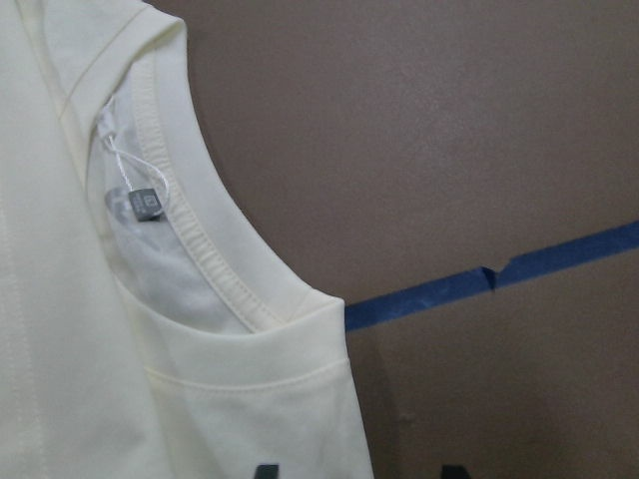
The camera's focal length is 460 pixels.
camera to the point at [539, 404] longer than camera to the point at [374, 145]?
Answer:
No.
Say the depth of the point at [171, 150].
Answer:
Estimated at 0.214 m.
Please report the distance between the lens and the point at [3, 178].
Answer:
Around 0.219 m.
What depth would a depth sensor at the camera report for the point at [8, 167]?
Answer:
About 0.221 m.
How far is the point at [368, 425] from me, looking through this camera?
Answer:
I'd say 0.168 m.
